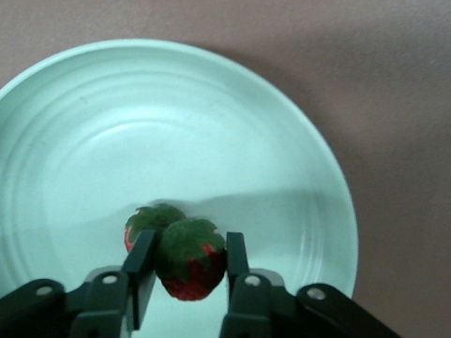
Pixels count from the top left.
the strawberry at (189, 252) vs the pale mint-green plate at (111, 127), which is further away the pale mint-green plate
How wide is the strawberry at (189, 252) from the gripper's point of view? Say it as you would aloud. twenty-eight millimetres
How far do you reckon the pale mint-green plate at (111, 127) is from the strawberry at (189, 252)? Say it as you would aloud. seventy-nine millimetres
